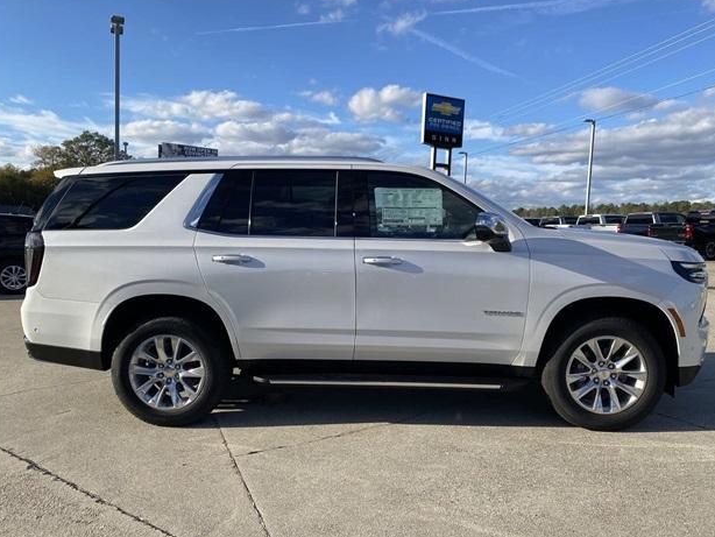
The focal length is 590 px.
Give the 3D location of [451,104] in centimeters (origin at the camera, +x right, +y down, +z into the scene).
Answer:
(359, -629, 2263)

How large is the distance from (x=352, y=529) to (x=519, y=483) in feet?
3.73

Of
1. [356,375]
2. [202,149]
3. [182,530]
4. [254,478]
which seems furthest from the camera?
[202,149]

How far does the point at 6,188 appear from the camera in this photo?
5930 cm

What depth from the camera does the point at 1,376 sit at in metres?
5.88

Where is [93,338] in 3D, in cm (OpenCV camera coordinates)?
(-199, 53, 449)

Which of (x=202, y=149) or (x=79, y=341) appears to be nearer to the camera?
(x=79, y=341)

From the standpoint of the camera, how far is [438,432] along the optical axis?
440 centimetres

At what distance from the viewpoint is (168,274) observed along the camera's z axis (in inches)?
172

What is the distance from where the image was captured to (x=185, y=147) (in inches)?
1118

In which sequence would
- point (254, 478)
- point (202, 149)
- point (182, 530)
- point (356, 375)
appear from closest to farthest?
1. point (182, 530)
2. point (254, 478)
3. point (356, 375)
4. point (202, 149)

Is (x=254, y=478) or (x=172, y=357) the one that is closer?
(x=254, y=478)

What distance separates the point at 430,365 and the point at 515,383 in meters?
0.63

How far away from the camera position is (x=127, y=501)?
11.0 ft

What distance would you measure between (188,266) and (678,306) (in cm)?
357

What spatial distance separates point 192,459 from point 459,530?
1.83 m

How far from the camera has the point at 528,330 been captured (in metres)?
4.30

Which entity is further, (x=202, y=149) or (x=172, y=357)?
(x=202, y=149)

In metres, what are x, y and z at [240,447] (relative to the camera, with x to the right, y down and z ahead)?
(-0.81, 1.24, 4.11)

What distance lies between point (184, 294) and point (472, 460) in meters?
2.35

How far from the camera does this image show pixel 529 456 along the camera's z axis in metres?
3.98

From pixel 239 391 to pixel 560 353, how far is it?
9.21 feet

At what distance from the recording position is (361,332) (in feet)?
14.3
